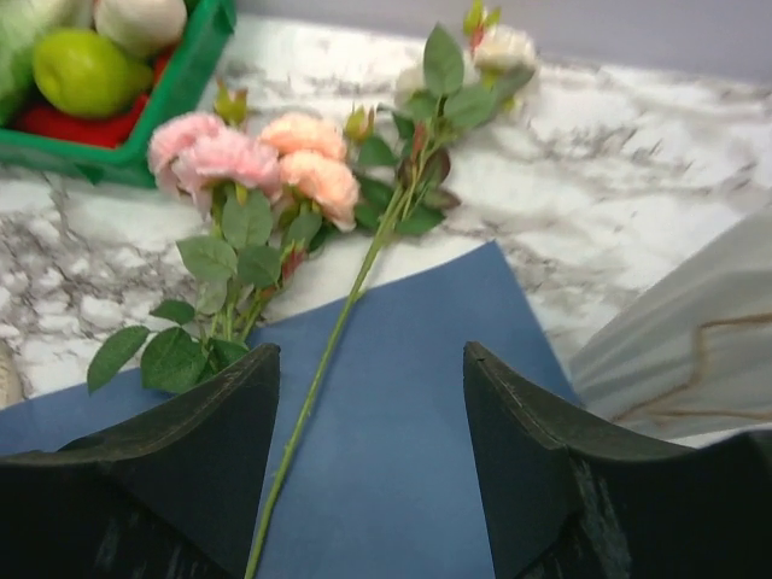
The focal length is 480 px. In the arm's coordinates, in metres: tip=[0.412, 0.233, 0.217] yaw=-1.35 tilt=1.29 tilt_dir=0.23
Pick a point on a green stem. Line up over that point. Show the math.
Green stem: at (392, 211)
Spot straight below the gripper: (392, 436)
Gap right in the picture ≈ 0.003 m
Gap up in the picture ≈ 0.172 m
Picture right, in the arm's axes = (cos(yaw), sin(yaw)) = (cos(-1.35), sin(-1.35)) = (0.219, -0.976)
Picture up, in the arm's axes = (-sin(yaw), cos(yaw)) = (0.976, 0.219)
Move = gap right × picture right + gap up × picture up = 0.003 × (0.219, -0.976) + 0.172 × (0.976, 0.219) = (0.169, 0.035) m
New position = tip + move = (0.412, 0.233) + (0.169, 0.035) = (0.581, 0.268) m
Distance to move = √(0.169² + 0.035²) = 0.173 m
Already lined up (within 0.02 m)? 0.173 ≥ 0.02, so no
